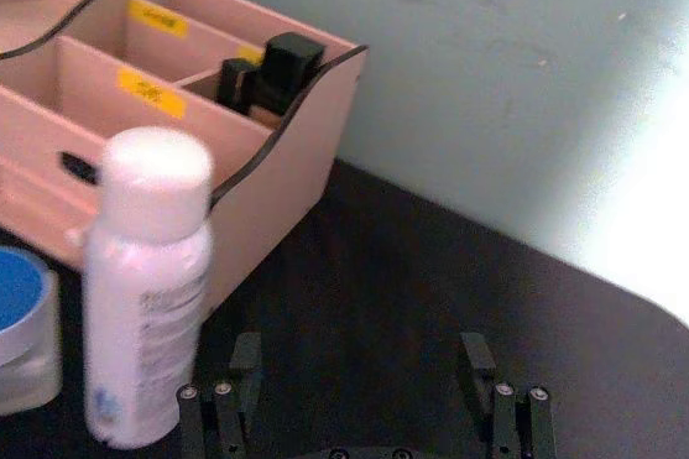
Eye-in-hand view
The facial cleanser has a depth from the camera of 16 cm.
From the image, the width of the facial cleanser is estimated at 4 cm.
